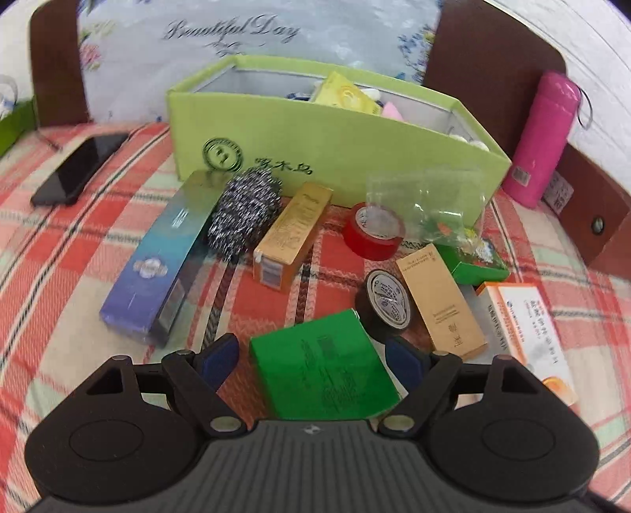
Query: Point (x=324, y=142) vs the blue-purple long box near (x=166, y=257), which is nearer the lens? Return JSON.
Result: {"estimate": "blue-purple long box near (x=166, y=257)"}
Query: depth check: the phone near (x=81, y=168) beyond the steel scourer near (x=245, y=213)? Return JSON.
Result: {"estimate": true}
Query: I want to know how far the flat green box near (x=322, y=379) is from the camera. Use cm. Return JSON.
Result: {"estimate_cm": 13.3}
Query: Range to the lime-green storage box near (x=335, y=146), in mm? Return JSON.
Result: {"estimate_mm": 201}
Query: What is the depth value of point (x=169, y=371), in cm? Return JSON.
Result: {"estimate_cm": 8.3}
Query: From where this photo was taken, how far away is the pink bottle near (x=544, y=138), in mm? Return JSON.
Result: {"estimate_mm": 257}
